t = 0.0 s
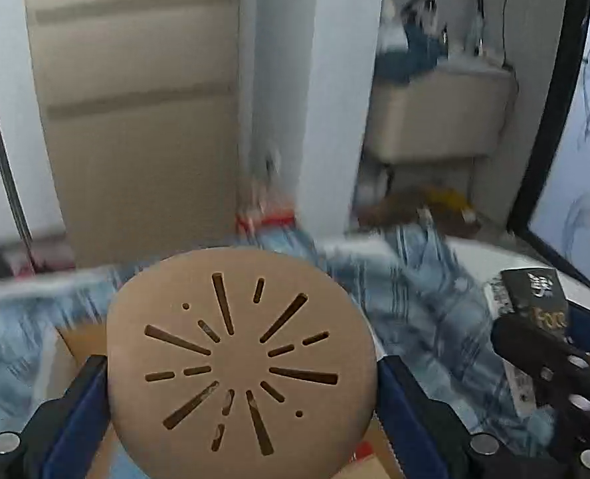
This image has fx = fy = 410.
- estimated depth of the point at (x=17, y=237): 143 centimetres.
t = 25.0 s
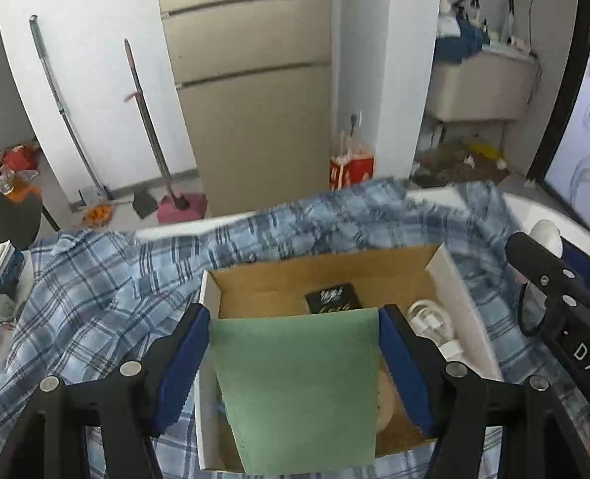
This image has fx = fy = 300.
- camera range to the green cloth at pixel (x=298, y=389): 12 centimetres.
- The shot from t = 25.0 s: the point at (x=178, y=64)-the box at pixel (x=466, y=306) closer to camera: The box at pixel (x=466, y=306).
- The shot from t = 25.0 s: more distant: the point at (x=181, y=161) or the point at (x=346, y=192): The point at (x=181, y=161).
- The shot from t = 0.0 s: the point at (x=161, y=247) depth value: 121 centimetres.
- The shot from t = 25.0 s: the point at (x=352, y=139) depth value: 150 centimetres.
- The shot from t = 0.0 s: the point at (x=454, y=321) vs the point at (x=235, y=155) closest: The point at (x=454, y=321).
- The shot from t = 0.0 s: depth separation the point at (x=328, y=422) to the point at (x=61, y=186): 86 centimetres.
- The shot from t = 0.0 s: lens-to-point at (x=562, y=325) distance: 15 centimetres.
